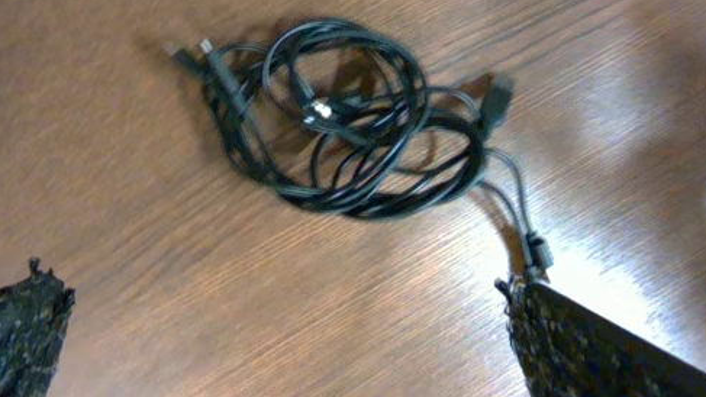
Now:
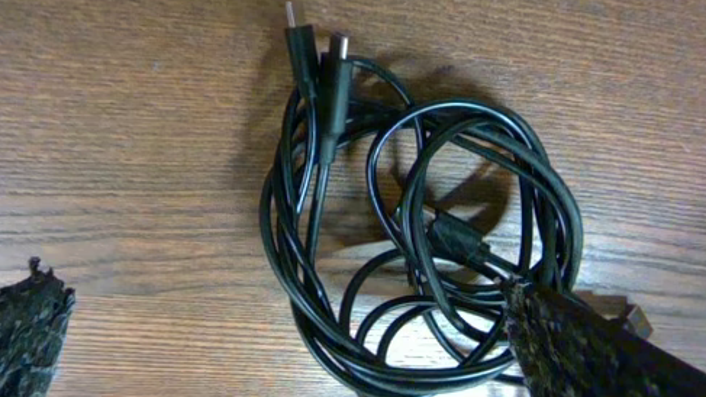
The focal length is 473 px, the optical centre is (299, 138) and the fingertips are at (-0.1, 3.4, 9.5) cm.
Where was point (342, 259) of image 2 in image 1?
[302, 161]
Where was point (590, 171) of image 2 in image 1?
[407, 17]
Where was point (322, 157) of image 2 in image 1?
[240, 111]
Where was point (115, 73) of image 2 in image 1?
[107, 145]
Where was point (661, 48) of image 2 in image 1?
out of view
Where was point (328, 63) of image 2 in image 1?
[205, 62]
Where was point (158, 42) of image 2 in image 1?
[119, 113]
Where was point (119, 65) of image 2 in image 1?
[107, 139]
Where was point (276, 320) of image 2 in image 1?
[291, 222]
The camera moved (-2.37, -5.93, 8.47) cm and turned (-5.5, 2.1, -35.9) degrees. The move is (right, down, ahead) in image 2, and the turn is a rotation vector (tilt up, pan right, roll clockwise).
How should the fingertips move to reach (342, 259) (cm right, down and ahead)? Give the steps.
Same point in image 1: (302, 161)
Lens distortion: small
Without the rotation = (302, 161) rotated by (5.5, -2.1, 35.9) degrees = (285, 111)
Shift in y = 111 - 259 = -148 px
Pixels from centre = 111 - 138 = -27 px
Depth = (focal length · move down - pixels from centre · move ahead) / shift = (473 · (-5.93) - (-27) · 8.47) / (-148) = (-2804.89 - (-228.69)) / (-148) = -2576.2 / (-148) = 17.4 cm
Right of the camera = (x - centre x) · depth / focal length = (342 - 299) · 17.4 / 473 = 1.6 cm
Down from the camera = (y - centre y) · depth / focal length = (259 - 138) · 17.4 / 473 = 4.5 cm
Offset = (right, down, depth) - fingertips = (1.6, 4.5, 17.4) - (-0.1, 3.4, 9.5) = (1.7, 1.1, 7.9) cm
Between the fingers? no
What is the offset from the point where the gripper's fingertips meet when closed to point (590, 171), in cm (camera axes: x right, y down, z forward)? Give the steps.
Same point in image 1: (407, 17)
Lens distortion: small
Without the rotation = (407, 17) rotated by (5.5, -2.1, 35.9) degrees = (457, 55)
Shift in x = 457 - 590 = -133 px
Pixels from centre = 457 - 299 = 158 px
Depth = (focal length · move right - pixels from centre · move ahead) / shift = (473 · (-2.37) - 158 · 8.47) / (-133) = (-1121.01 - 1338.26) / (-133) = -2459.27 / (-133) = 18.5 cm
Right of the camera = (x - centre x) · depth / focal length = (590 - 299) · 18.5 / 473 = 11.4 cm
Down from the camera = (y - centre y) · depth / focal length = (171 - 138) · 18.5 / 473 = 1.3 cm
Offset = (right, down, depth) - fingertips = (11.4, 1.3, 18.5) - (-0.1, 3.4, 9.5) = (11.5, -2.1, 9.0) cm
Between the fingers? no
